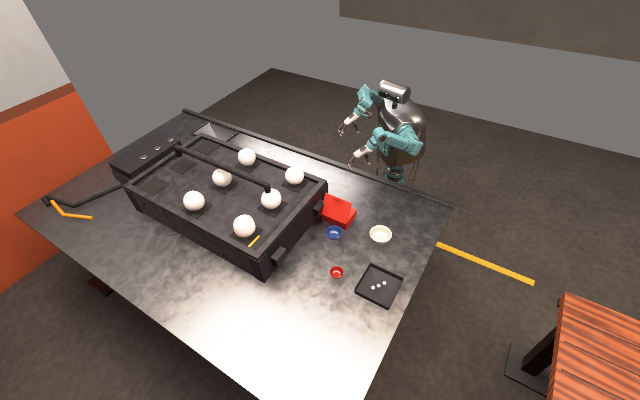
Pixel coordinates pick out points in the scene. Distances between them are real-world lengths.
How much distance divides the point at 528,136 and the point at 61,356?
518.0cm

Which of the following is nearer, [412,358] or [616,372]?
[616,372]

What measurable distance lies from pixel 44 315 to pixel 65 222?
1060mm

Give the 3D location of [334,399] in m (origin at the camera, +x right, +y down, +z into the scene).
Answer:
(0.062, 0.849, 1.423)

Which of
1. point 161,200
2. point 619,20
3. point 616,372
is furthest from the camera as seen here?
point 619,20

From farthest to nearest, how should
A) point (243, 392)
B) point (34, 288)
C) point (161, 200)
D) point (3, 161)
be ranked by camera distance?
1. point (34, 288)
2. point (3, 161)
3. point (243, 392)
4. point (161, 200)

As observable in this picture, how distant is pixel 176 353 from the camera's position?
244.1cm

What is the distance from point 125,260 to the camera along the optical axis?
197.8cm

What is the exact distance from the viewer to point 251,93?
522.9 centimetres

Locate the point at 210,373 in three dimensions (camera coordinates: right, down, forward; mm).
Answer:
(-764, 1211, 2335)

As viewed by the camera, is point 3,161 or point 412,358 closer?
point 412,358

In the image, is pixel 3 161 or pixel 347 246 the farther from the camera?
pixel 3 161

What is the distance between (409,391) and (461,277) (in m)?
1.04

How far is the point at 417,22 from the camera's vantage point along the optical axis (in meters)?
6.92

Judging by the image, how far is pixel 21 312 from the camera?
2719mm

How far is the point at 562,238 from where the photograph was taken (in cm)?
304.0

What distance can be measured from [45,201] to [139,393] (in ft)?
4.84

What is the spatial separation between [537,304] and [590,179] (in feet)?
6.08

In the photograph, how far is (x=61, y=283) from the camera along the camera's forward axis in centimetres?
290.0

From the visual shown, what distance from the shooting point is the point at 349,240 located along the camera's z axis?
202.0 centimetres

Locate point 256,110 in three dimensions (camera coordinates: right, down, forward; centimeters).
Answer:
(-92.2, -129.9, 485.5)

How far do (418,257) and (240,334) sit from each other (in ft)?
3.43

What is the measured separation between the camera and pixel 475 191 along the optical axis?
350.9 cm
